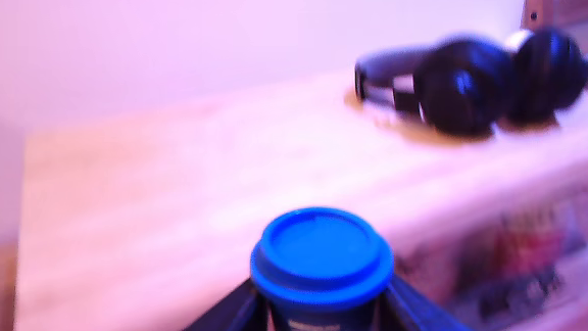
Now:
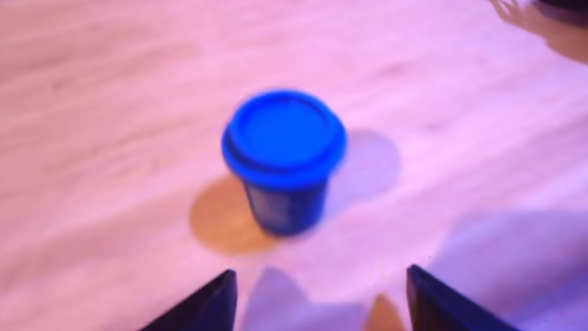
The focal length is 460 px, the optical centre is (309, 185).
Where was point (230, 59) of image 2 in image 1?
[199, 155]
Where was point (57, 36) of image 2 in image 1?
[90, 149]
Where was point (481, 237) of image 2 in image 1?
hidden
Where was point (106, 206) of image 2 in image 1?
[109, 223]
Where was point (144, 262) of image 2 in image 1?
[128, 245]
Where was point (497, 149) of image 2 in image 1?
[356, 187]
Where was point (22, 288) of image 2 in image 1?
[53, 259]
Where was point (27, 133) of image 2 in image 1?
[64, 194]
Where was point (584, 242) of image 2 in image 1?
[397, 225]
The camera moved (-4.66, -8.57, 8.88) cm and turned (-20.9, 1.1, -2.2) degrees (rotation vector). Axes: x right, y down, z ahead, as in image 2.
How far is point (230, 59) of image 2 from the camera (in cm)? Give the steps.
In image 1: (199, 155)
Lens distortion: small
Corrected for the turn = (199, 155) rotated by (20.9, -1.1, 2.2) degrees = (183, -32)
Disparity in y = -32 − 59 = -91 px
Pixels from centre = -32 − 185 = -217 px
Depth = (focal length × move down − pixels from centre × move ahead) ÷ disparity = (460 × (-8.57) − (-217) × 8.88) ÷ (-91) = (-3942.2 − (-1926.96)) ÷ (-91) = -2015.24 ÷ (-91) = 22.1 cm
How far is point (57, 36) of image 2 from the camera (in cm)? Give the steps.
In image 1: (90, 149)
Lens distortion: small
Corrected for the turn = (90, 149) rotated by (20.9, -1.1, 2.2) degrees = (60, -45)
Disparity in y = -45 − 36 = -81 px
Pixels from centre = -45 − 185 = -230 px
Depth = (focal length × move down − pixels from centre × move ahead) ÷ disparity = (460 × (-8.57) − (-230) × 8.88) ÷ (-81) = (-3942.2 − (-2042.4)) ÷ (-81) = -1899.8 ÷ (-81) = 23.5 cm
